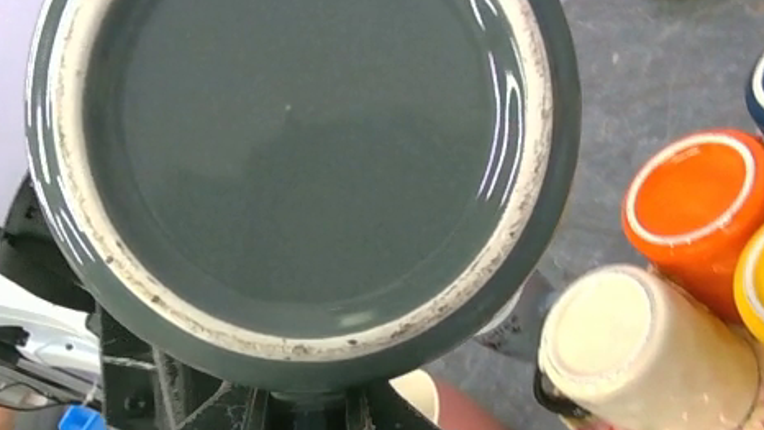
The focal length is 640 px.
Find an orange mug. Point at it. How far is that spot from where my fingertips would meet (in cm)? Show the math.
Where the fingertips would meet: at (311, 352), depth ≈ 14.9 cm
Orange mug: at (700, 199), depth ≈ 34.2 cm
Forward = object depth - fingertip depth = 34.2 - 14.9 = 19.3 cm
Right of the fingertips ≈ 20.7 cm
Down from the fingertips ≈ -5.5 cm
Straight-line distance = sqrt(forward^2 + right^2 + down^2) = sqrt(19.3^2 + 20.7^2 + (-5.5)^2) = 28.8 cm
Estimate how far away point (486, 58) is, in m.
0.091
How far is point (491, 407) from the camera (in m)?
0.513
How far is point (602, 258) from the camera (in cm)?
49.6
